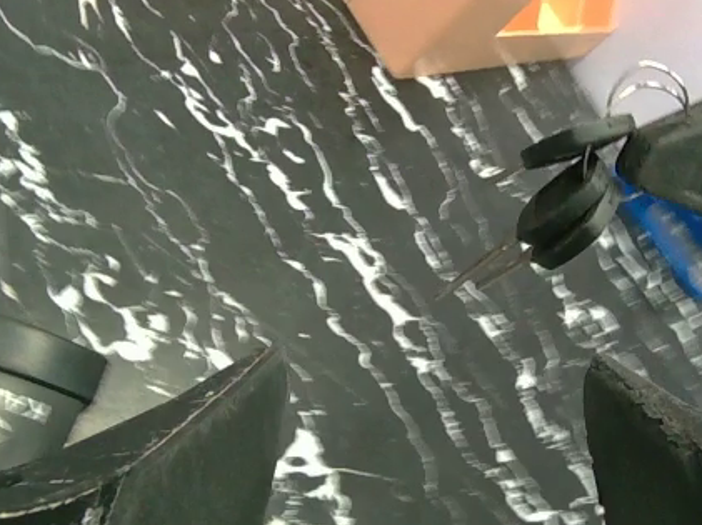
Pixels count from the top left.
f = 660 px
Prompt: Lateral shift needed to align the end effector with the key at pixel (564, 145)?
Response: right 3.1 cm

Prompt: The key at pixel (564, 145): how far in front of the fingers, along the direction the hand points?
Response: 4.6 cm

